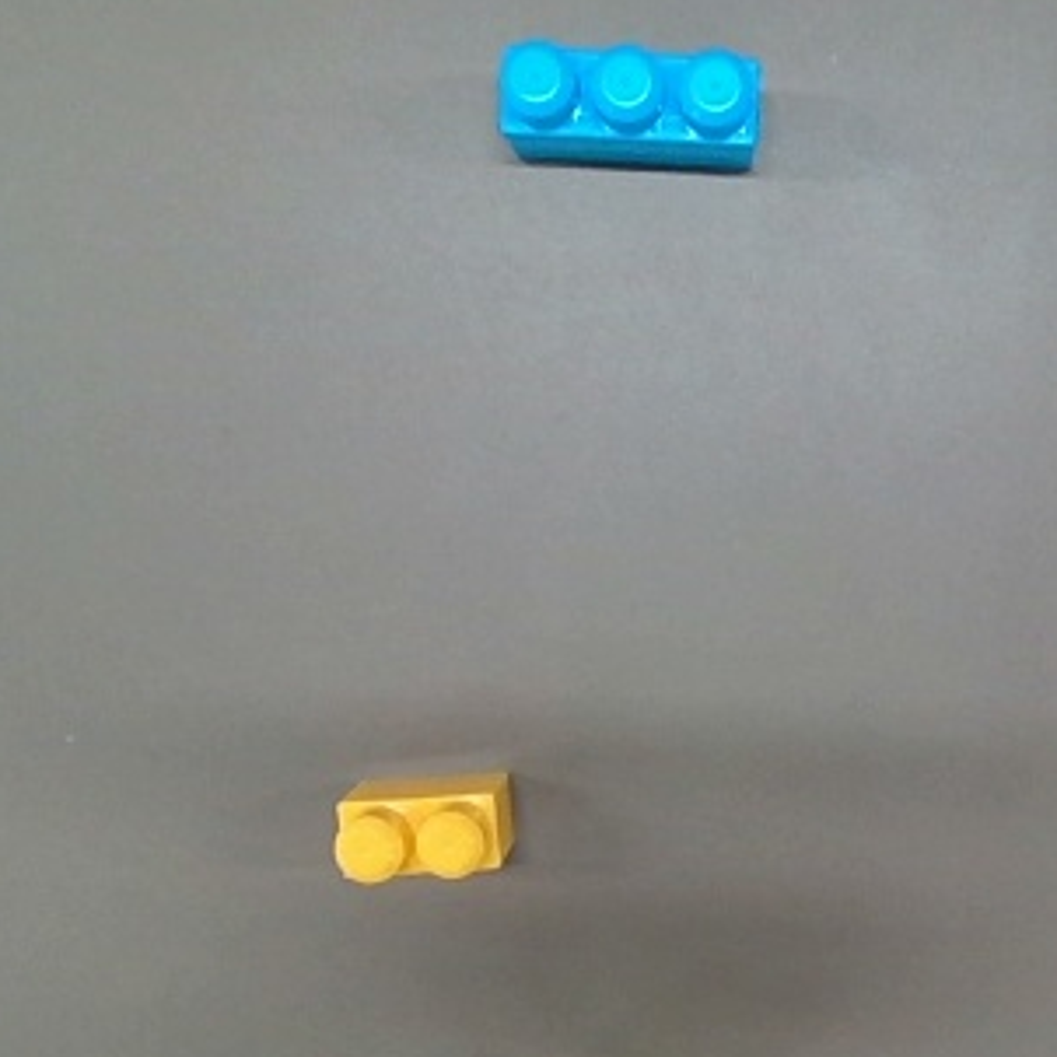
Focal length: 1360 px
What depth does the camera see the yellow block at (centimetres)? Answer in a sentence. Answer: That's 52.4 cm.
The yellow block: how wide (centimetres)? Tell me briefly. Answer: Something like 3.6 cm.
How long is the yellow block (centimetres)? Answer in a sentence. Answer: I'd guess 6.8 cm.
